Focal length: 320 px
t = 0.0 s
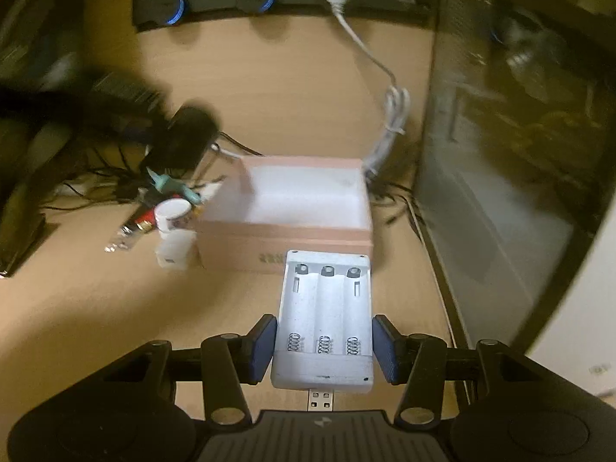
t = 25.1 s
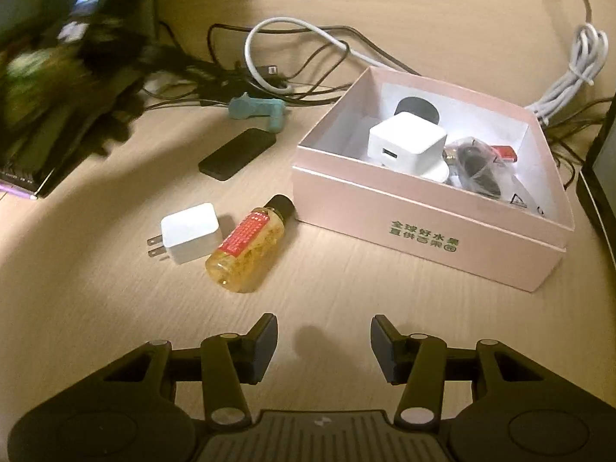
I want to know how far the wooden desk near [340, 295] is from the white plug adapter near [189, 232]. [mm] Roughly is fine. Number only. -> 114
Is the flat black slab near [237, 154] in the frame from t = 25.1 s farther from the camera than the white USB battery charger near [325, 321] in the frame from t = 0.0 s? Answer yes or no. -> Yes
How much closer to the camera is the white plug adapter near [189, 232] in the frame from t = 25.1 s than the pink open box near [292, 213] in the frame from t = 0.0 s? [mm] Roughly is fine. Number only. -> 261
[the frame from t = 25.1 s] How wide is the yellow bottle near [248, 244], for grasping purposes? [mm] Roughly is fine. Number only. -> 27
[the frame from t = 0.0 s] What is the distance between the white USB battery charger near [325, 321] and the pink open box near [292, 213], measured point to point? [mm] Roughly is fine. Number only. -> 358
